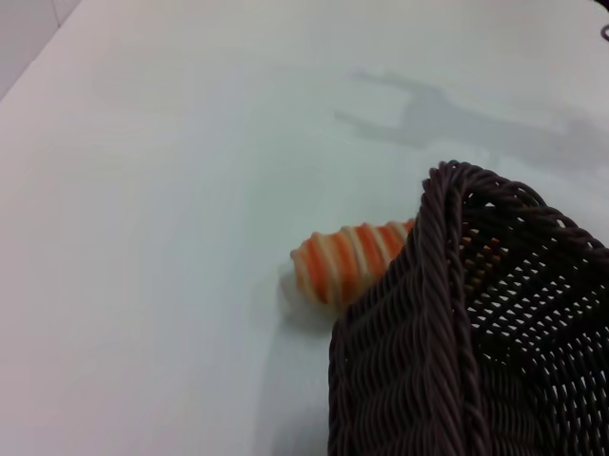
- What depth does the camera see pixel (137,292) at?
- 35cm
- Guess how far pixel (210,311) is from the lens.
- 35cm
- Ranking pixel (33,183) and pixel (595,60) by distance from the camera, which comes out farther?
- pixel (595,60)
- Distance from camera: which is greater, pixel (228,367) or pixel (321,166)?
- pixel (321,166)
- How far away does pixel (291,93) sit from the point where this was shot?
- 49cm
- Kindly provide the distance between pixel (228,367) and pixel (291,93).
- 25cm
